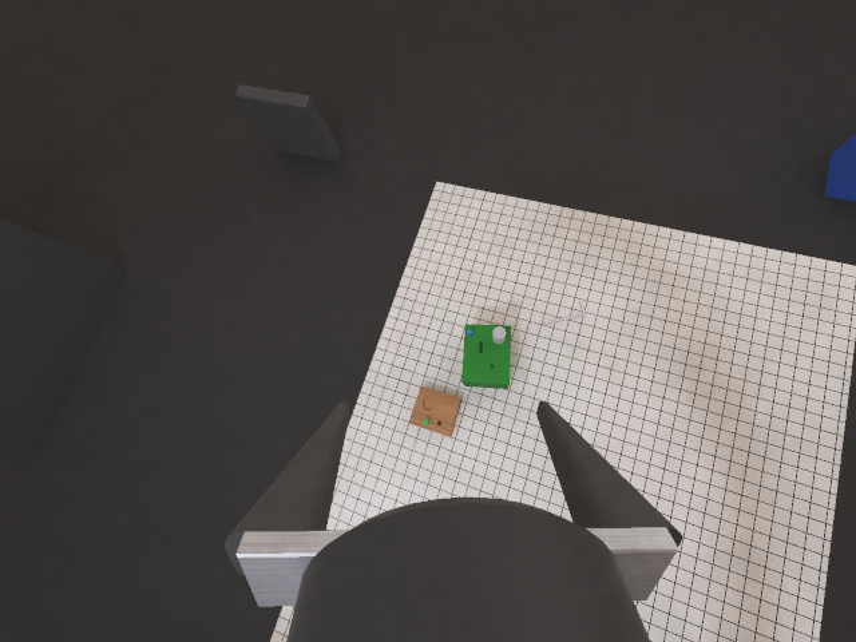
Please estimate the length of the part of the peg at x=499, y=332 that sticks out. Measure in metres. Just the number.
0.033
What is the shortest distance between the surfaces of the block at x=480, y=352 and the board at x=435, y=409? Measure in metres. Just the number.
0.020
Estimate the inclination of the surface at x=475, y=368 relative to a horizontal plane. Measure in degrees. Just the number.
0
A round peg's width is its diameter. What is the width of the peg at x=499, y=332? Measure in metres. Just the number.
0.017
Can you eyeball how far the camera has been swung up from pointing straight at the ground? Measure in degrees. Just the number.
17
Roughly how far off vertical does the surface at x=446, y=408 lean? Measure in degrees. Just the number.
90
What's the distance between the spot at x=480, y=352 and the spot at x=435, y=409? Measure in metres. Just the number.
0.112
